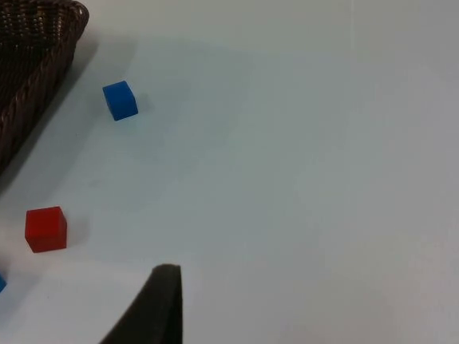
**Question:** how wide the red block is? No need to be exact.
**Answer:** 0.04 m

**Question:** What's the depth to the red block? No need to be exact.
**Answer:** 0.42 m

